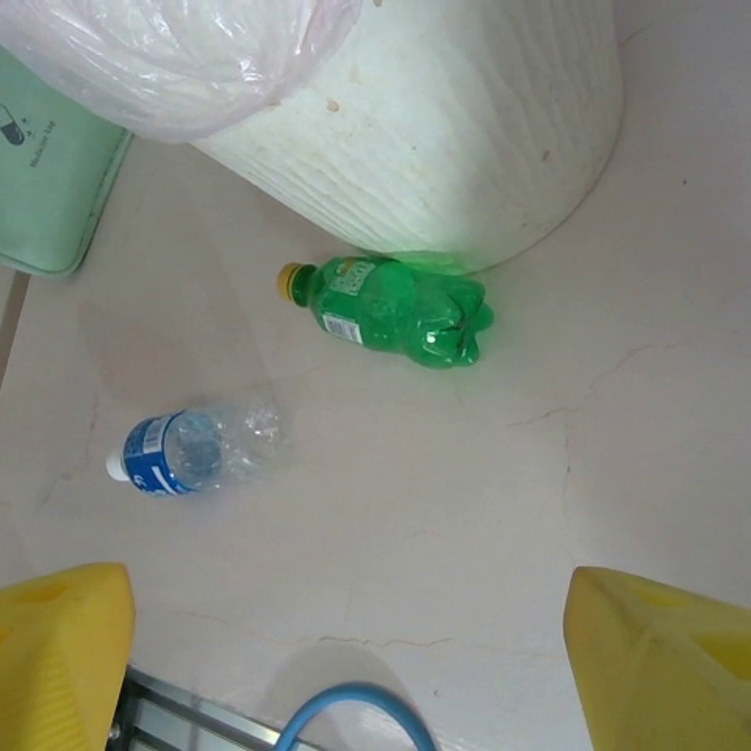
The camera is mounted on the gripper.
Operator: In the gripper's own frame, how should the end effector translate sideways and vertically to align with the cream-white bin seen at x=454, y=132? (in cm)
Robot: right by 4.8 centimetres / up by 4.6 centimetres
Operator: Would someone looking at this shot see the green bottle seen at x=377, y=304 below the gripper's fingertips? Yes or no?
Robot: no
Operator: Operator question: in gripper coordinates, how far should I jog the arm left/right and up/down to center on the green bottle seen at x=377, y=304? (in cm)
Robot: right by 1.8 centimetres / down by 6.1 centimetres
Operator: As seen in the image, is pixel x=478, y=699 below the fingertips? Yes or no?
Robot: yes
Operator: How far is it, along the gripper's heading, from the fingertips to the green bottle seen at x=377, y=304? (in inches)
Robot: approx. 11.6 inches
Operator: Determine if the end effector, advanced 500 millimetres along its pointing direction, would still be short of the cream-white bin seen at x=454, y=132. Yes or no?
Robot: no
